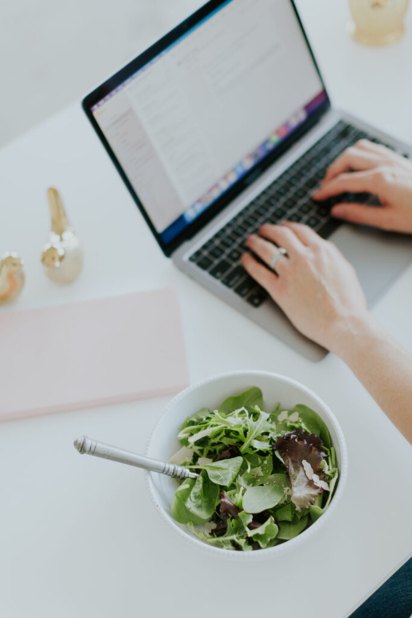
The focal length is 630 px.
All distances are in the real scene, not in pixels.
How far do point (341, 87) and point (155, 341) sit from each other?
60cm

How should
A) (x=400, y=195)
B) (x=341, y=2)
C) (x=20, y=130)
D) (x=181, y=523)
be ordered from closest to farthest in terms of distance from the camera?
(x=181, y=523)
(x=400, y=195)
(x=341, y=2)
(x=20, y=130)

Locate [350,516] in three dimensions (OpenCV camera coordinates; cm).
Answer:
(15, 21, 65)

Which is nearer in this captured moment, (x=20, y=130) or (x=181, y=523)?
(x=181, y=523)

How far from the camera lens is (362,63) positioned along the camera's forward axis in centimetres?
113

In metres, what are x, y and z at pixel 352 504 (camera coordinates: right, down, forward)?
(0.15, 0.20, 0.66)

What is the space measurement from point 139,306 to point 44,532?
12.1 inches

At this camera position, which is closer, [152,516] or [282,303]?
[152,516]

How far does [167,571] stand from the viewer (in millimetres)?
632

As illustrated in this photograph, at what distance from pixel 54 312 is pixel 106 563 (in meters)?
0.34

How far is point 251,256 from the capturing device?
2.86 feet

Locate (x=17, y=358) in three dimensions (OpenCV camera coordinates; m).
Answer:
(-0.24, 0.06, 0.80)

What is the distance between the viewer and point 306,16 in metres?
1.21

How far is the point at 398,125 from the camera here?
1034 mm

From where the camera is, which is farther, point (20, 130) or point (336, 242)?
point (20, 130)

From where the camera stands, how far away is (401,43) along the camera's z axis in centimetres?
115

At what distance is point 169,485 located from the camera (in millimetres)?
639

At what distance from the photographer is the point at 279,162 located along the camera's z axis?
99 centimetres

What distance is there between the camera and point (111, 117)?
769mm

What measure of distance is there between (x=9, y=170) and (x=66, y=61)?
4.62 ft

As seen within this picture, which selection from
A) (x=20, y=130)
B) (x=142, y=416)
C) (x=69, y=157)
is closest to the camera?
(x=142, y=416)

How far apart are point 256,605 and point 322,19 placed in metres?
1.05

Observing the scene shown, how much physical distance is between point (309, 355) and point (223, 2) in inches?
18.8
